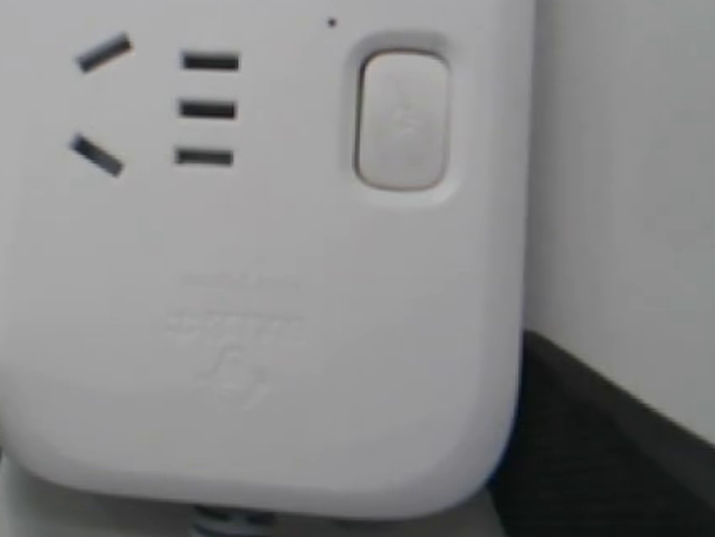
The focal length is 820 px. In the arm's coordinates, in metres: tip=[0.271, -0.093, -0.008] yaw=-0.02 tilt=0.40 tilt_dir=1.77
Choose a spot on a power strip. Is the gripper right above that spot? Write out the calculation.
Power strip: at (260, 262)
Going straight down, the gripper lands at: (251, 425)
Gap right in the picture ≈ 0.003 m
Gap up in the picture ≈ 0.024 m
Picture right, in the arm's axes = (cos(yaw), sin(yaw)) = (cos(-0.02), sin(-0.02)) = (1.000, -0.020)
Picture up, in the arm's axes = (-sin(yaw), cos(yaw)) = (0.020, 1.000)
Move = gap right × picture right + gap up × picture up = 0.003 × (1.000, -0.020) + 0.024 × (0.020, 1.000) = (0.003, 0.024) m
New position = tip + move = (0.271, -0.093) + (0.003, 0.024) = (0.274, -0.069) m
Distance to move = √(0.003² + 0.024²) = 0.024 m
Lined up (within 0.02 m)? 0.024 ≥ 0.02, so no
